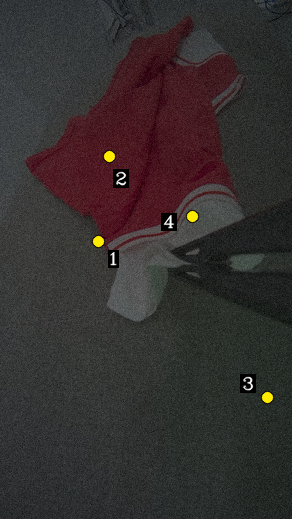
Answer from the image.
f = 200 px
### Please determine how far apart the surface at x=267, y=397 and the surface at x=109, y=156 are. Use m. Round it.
Roughly 0.25 metres

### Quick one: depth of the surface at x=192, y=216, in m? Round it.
Roughly 0.13 metres

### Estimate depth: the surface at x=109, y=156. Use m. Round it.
Roughly 0.22 metres

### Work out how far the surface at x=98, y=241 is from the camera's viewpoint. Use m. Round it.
Roughly 0.20 metres

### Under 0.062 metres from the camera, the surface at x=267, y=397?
No

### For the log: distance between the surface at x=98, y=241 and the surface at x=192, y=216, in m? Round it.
Roughly 0.10 metres

